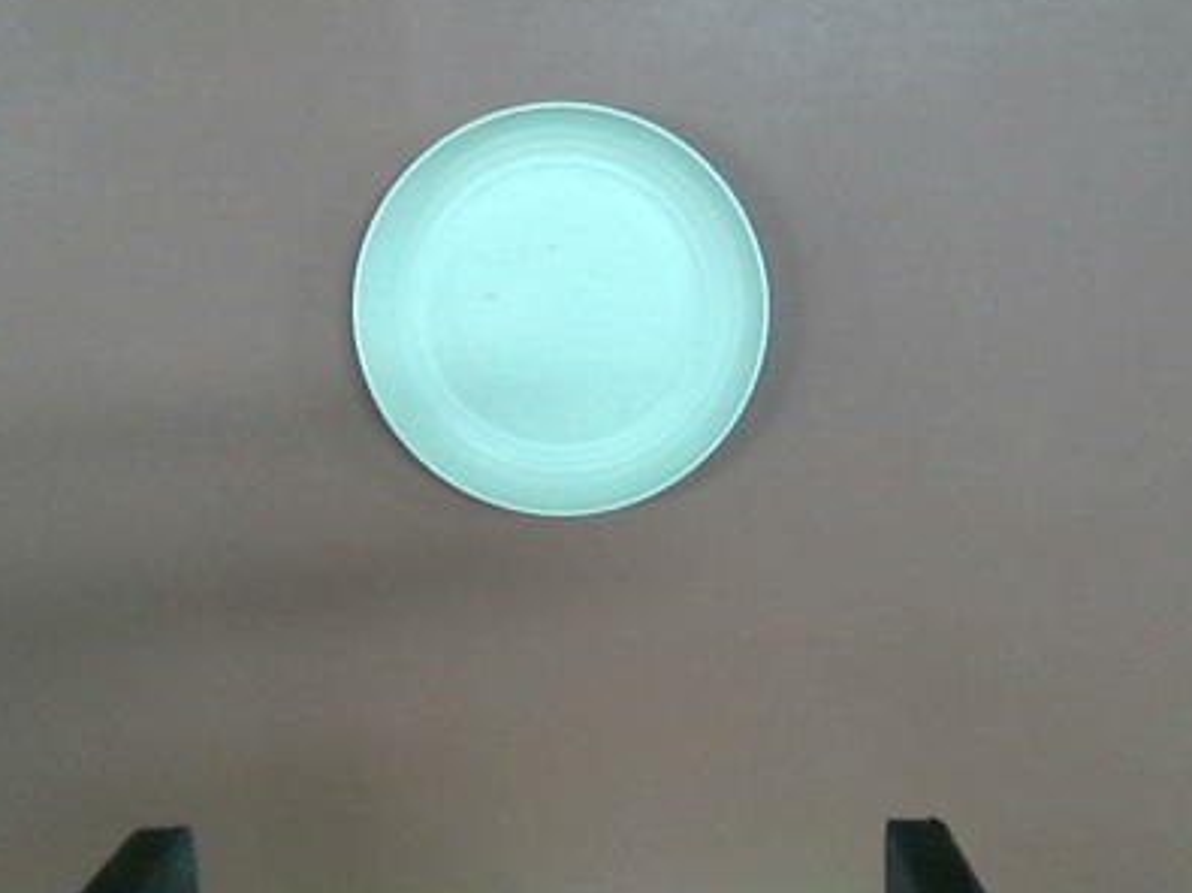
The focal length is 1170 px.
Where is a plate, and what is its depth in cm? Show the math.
Position in the image: (562, 276)
Edge pixels: (354, 309), (768, 309)
Size in the image = 768 - 354 = 414 px
Actual size ≈ 22.6 cm
Depth = focal length × actual size / size in the image = 1170 × 22.6 / 414 = 63.9 cm
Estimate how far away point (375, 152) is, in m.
0.636
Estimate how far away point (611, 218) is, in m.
0.642
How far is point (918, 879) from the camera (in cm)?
13.2
